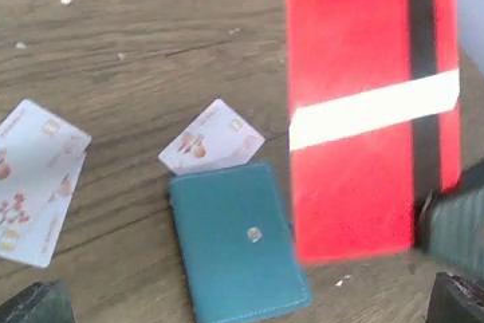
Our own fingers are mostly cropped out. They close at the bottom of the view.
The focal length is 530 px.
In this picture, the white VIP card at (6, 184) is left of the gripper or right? left
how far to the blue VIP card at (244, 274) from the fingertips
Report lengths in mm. 253
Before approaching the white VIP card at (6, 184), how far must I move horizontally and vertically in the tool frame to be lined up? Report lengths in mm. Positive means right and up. -153, -104
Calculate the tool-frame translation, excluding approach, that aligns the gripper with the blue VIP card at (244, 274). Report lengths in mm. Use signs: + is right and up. -3, -162
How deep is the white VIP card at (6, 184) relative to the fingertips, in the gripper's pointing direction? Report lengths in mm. 208
